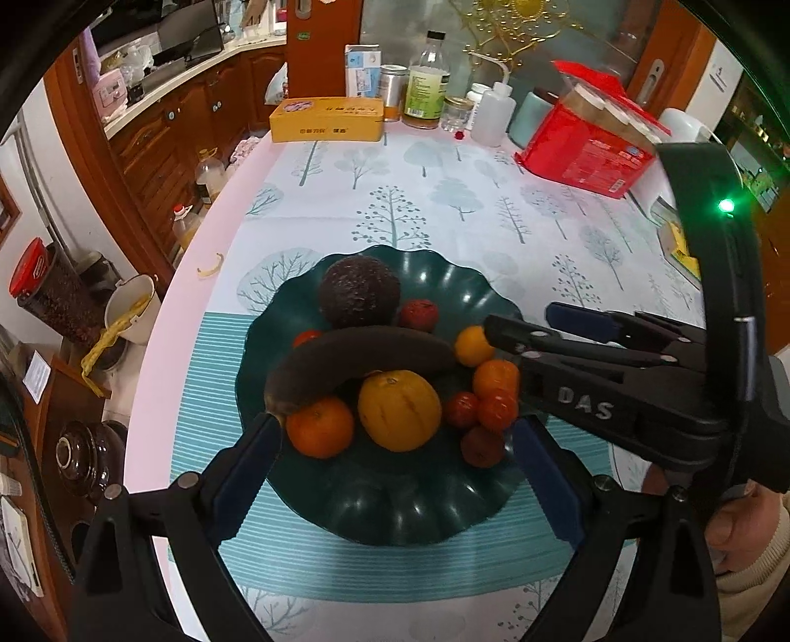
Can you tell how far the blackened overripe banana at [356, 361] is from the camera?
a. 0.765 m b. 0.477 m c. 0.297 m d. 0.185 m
d. 0.185 m
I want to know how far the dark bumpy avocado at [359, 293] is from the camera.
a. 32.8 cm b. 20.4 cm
b. 20.4 cm
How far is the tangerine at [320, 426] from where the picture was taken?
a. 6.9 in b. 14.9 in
a. 6.9 in
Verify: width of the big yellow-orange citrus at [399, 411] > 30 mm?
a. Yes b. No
a. Yes
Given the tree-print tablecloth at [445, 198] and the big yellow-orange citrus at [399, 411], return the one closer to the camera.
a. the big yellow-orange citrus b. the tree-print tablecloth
a. the big yellow-orange citrus
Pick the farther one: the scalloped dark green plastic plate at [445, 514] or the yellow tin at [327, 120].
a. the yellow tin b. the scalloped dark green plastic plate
a. the yellow tin
